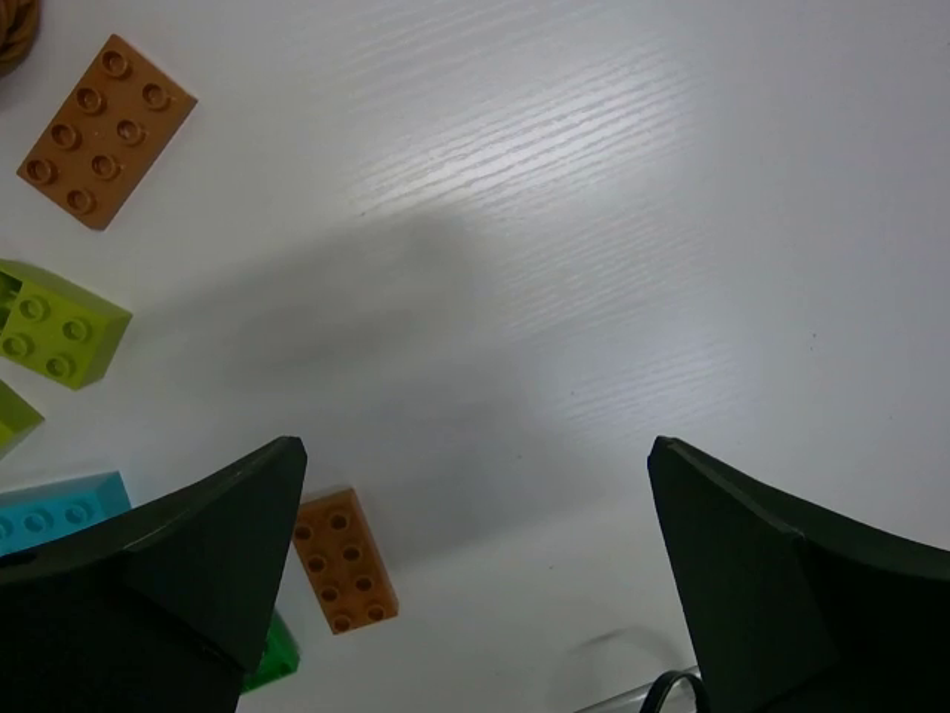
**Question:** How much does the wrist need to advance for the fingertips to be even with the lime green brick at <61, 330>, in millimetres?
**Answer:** roughly 69 millimetres

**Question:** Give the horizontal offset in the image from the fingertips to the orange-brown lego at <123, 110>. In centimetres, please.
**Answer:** left: 12.8 centimetres

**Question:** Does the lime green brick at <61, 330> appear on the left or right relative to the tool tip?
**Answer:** left

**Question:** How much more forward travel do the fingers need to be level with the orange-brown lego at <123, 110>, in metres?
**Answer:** roughly 0.127 metres

